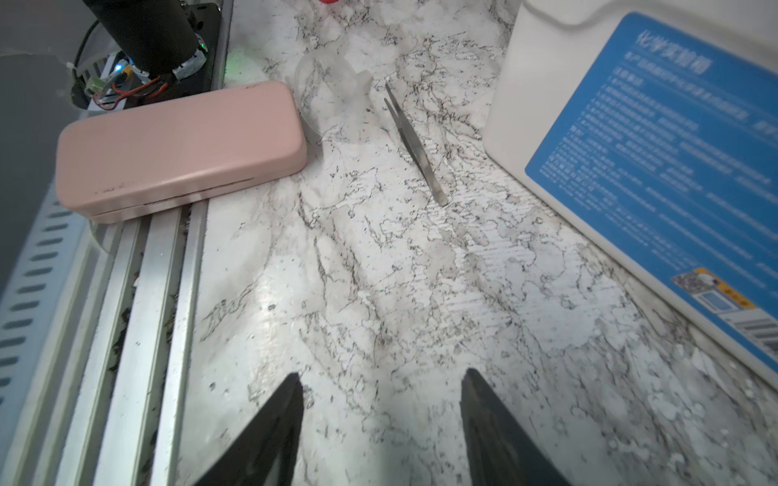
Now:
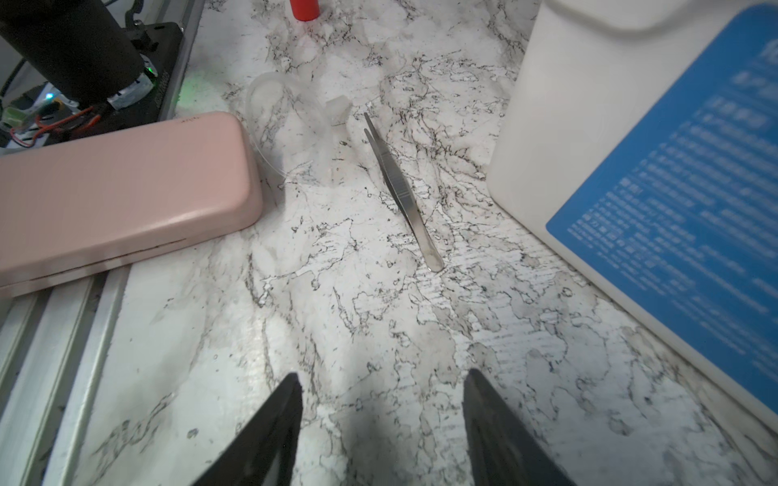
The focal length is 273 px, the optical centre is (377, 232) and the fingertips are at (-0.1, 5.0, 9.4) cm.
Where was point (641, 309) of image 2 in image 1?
[588, 226]
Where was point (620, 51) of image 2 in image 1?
[566, 39]
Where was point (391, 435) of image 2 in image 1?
[410, 308]
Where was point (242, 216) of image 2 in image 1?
[293, 163]
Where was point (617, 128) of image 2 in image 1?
[567, 91]
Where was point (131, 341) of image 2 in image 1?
[218, 250]
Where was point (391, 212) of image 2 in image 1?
[407, 163]
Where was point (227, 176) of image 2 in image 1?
[283, 132]
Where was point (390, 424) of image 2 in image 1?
[409, 302]
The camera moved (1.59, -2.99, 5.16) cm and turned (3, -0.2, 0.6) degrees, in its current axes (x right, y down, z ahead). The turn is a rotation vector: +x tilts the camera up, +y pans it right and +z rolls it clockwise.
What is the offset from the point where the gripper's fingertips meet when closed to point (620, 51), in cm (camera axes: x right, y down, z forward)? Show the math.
Same point in image 1: (566, 39)
Lens distortion: small
Corrected for the turn = (566, 39) rotated by (-3, 0.2, -0.6) degrees = (559, 57)
Shift in x = 559 - 620 = -61 px
Pixels from centre = 559 - 377 = 182 px
Depth = (focal length · move right - pixels from centre · move ahead) / shift = (273 · 1.59 - 182 · 5.16) / (-61) = (434.07 - 939.12) / (-61) = -505.05 / (-61) = 8.3 cm
Right of the camera ≈ 7.4 cm
Down from the camera ≈ -5.2 cm
From the fingertips = (right, down, depth) - fingertips = (7.4, -5.2, 8.3) - (-0.1, 5.0, 9.4) = (7.5, -10.2, -1.1) cm
Between the fingers? no
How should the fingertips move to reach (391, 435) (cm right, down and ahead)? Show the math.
Same point in image 1: (410, 308)
Lens distortion: small
Corrected for the turn = (410, 308) rotated by (-3, 0.2, -0.6) degrees = (412, 323)
Shift in y = 323 - 435 = -112 px
Pixels from centre = 323 - 232 = 91 px
Depth = (focal length · move down - pixels from centre · move ahead) / shift = (273 · (-2.99) - 91 · 5.16) / (-112) = (-816.27 - 469.56) / (-112) = -1285.83 / (-112) = 11.5 cm
Right of the camera ≈ 0.6 cm
Down from the camera ≈ 8.0 cm
From the fingertips = (right, down, depth) - fingertips = (0.6, 8.0, 11.5) - (-0.1, 5.0, 9.4) = (0.7, 3.0, 2.1) cm
Between the fingers? no
